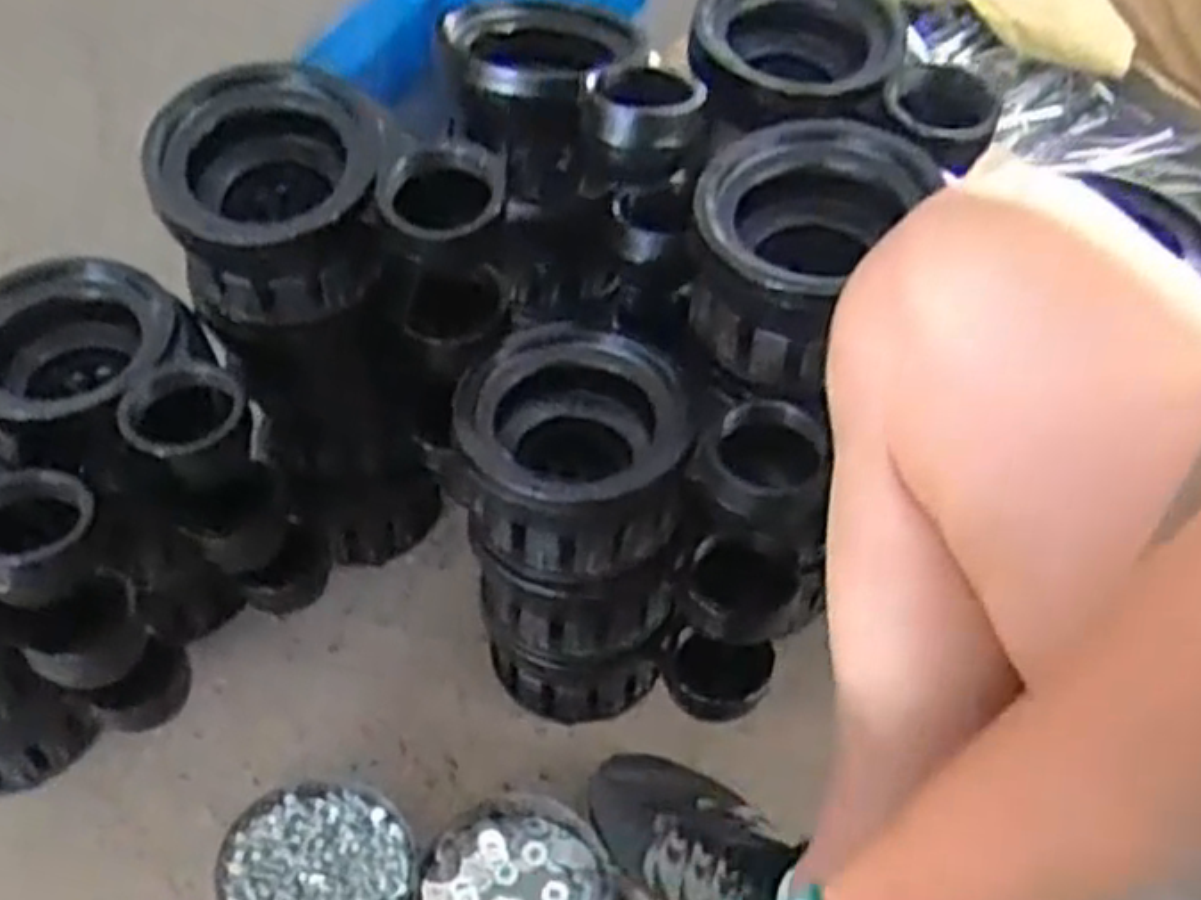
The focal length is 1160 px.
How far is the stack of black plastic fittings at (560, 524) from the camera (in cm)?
82.0
